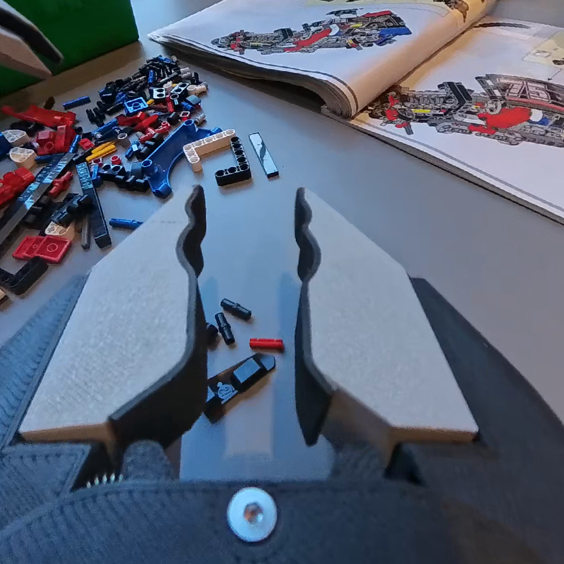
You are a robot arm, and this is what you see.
From the viewpoint of this photo, pixel 159,395 is 6.9 centimetres away.
The distance of pixel 267,315 from pixel 429,226 is about 10.1 centimetres.
The depth of pixel 267,315 is 20.4 centimetres.
Between pixel 119,446 and pixel 210,13, the greater distance from the camera belongs to pixel 210,13.
